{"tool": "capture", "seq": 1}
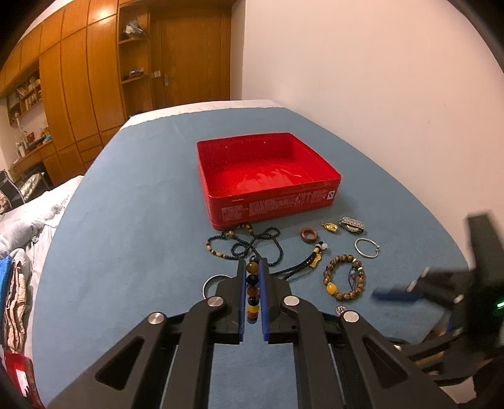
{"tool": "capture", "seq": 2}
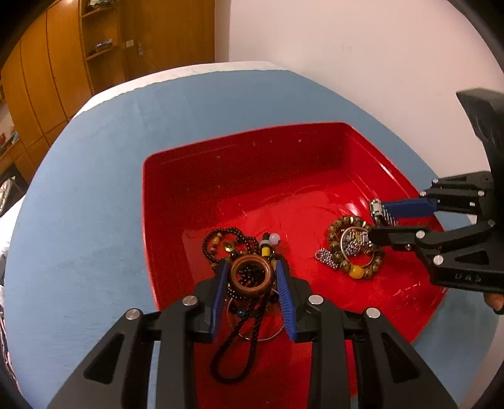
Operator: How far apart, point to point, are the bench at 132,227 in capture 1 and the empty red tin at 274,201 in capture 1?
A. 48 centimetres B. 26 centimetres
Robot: B
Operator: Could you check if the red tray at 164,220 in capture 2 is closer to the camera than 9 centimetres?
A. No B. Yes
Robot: A
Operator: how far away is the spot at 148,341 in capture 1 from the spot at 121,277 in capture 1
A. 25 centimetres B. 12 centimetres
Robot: A
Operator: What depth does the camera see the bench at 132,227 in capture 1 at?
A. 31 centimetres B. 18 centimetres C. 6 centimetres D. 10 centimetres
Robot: A
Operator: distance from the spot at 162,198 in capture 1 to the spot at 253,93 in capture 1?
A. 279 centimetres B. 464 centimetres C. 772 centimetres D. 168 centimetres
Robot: D
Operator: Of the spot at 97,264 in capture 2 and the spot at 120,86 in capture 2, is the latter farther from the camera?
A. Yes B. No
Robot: A
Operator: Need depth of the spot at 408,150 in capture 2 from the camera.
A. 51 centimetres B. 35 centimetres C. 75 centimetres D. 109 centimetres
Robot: B
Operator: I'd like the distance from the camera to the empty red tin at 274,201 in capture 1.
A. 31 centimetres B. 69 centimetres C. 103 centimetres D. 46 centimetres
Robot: A
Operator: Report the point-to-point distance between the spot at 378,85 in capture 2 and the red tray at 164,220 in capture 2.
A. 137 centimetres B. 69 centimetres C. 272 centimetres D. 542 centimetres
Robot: B
